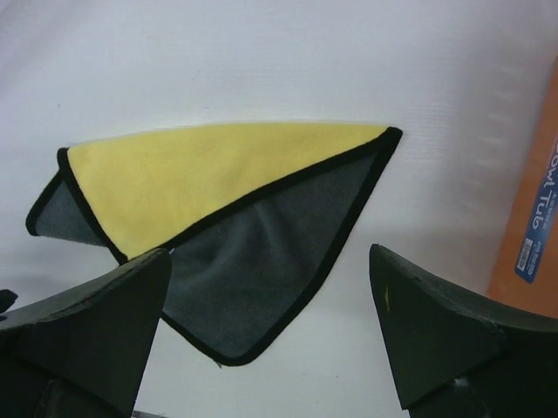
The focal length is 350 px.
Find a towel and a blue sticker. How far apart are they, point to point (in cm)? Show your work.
Towel: at (253, 205), depth ~ 30.2 cm
Blue sticker: at (543, 212), depth ~ 18.8 cm
Gap across the image ~ 16.9 cm
Depth gap = 30.2 - 18.8 = 11.4 cm
Straight-line distance = sqrt(gap across the image**2 + depth gap**2) = sqrt(16.9**2 + 11.4**2) = 20.4 cm
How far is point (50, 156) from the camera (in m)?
0.351
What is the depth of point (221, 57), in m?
0.298
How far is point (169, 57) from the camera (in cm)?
30.9
